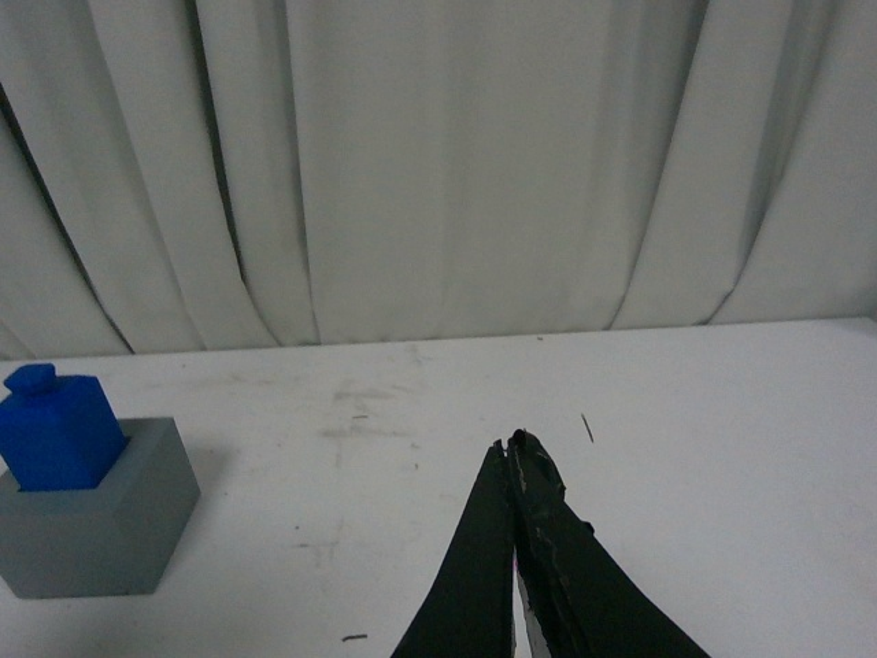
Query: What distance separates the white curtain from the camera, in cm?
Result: 47.4 cm
